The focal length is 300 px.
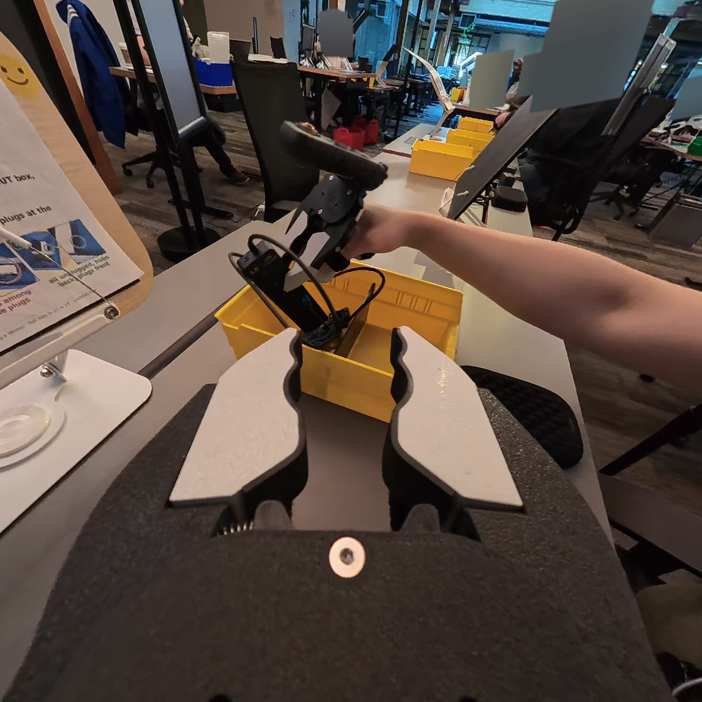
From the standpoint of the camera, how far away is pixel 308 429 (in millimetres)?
369

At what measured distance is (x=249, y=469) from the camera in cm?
6.7

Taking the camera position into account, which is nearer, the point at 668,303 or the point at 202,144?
the point at 668,303

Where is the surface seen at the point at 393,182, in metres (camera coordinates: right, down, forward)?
(0.181, -0.723, 1.268)

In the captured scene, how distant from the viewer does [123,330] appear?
0.446m

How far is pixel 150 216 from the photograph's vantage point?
7.362 feet

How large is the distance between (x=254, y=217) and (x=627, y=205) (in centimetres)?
457.7

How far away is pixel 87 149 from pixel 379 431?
869 millimetres

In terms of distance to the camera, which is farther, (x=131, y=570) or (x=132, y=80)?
(x=132, y=80)

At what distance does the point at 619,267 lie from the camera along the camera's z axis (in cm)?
30.9

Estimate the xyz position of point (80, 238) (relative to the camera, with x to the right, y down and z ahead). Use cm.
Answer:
(-24.1, -10.0, 26.2)

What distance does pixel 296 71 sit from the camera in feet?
4.060

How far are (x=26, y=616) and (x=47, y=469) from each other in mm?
123

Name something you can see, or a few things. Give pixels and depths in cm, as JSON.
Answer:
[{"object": "instruction sheet", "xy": [44, 242], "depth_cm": 24.1}, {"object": "hub", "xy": [280, 288], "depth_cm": 38.3}, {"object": "bin", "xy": [341, 375], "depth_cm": 34.4}]

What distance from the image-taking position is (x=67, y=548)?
0.848 ft

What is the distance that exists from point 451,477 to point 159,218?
2815 mm

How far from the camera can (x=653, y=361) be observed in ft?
0.982

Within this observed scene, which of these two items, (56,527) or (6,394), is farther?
(6,394)
